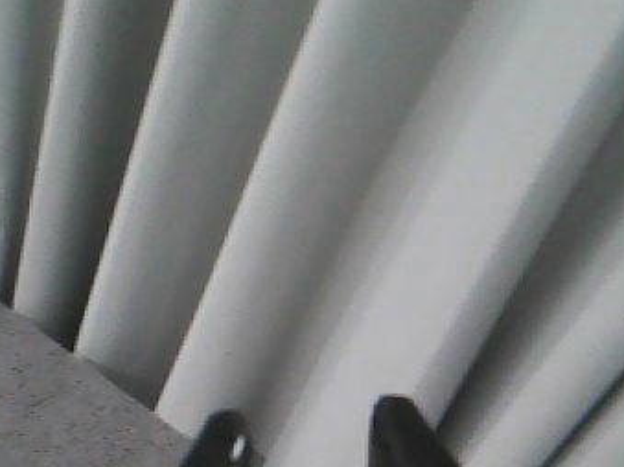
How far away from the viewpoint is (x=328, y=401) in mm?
608

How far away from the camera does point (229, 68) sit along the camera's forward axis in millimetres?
576

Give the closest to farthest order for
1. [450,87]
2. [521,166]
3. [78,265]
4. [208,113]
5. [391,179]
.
[521,166] → [450,87] → [391,179] → [208,113] → [78,265]

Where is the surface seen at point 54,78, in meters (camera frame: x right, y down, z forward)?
(-0.172, -0.104, 0.603)

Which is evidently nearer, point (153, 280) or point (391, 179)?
point (391, 179)

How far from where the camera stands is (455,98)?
1.701ft

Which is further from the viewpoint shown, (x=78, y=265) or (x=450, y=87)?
(x=78, y=265)

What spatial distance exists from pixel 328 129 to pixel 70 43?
0.184 meters

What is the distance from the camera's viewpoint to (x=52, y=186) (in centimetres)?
64.7

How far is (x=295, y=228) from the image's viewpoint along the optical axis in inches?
22.47

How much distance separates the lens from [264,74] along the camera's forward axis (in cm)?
58.4

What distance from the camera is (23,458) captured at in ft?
1.970

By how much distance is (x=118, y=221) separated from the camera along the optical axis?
63.7cm

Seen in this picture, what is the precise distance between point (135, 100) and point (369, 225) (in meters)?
0.191

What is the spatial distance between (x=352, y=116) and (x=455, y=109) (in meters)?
0.059

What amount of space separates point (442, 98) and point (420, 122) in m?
0.021

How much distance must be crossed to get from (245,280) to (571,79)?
0.250m

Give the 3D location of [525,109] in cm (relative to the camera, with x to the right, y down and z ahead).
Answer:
(10.8, -6.3, 45.9)

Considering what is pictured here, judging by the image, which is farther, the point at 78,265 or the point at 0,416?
the point at 78,265

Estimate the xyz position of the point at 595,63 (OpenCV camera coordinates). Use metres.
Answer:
(0.132, -0.079, 0.423)

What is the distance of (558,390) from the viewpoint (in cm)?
50.4

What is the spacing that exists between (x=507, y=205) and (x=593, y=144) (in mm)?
52

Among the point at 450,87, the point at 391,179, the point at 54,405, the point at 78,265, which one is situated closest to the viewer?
the point at 450,87
